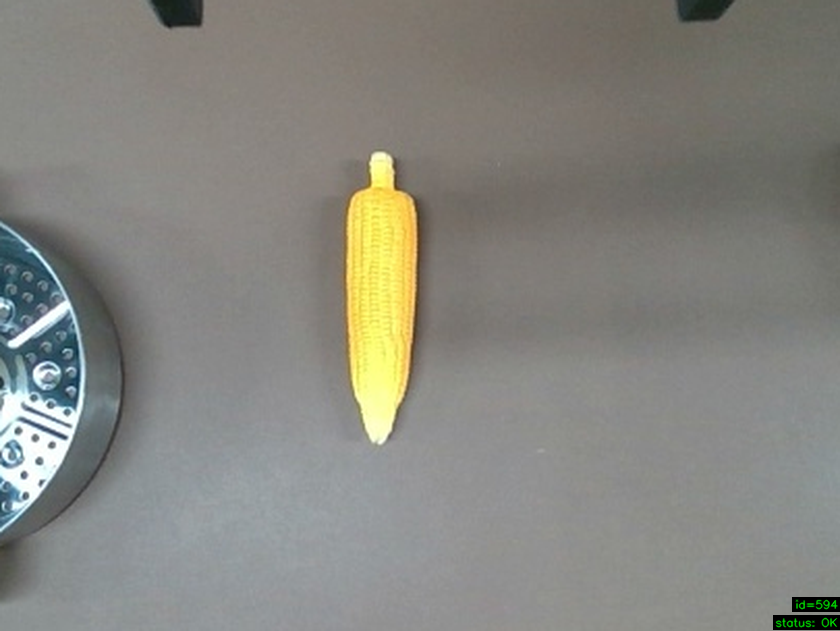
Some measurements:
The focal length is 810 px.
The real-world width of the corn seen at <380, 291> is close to 5 cm.
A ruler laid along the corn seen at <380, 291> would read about 21 cm.
